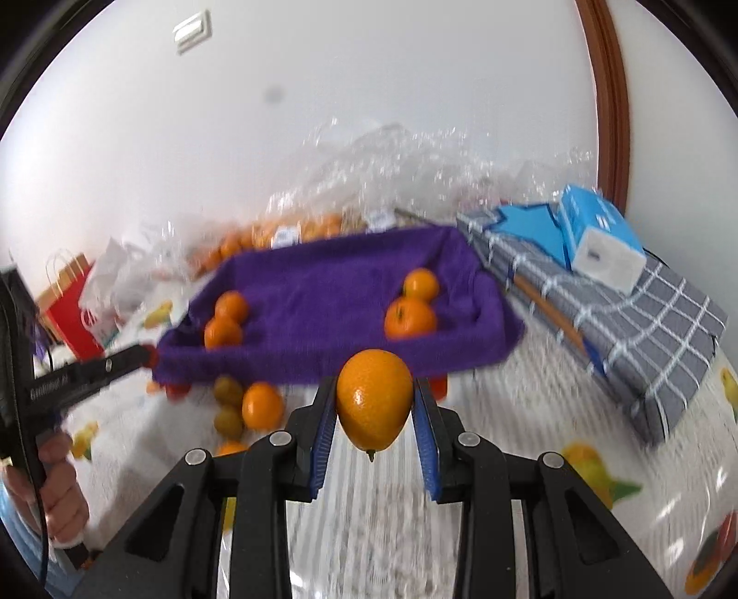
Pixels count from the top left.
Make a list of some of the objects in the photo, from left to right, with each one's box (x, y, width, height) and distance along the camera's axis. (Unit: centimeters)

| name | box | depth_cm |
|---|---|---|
| purple cloth-lined box | [154, 227, 370, 157] | 30.8 |
| clear plastic bag | [190, 119, 405, 155] | 44.8 |
| blue tissue pack | [556, 186, 90, 108] | 21.3 |

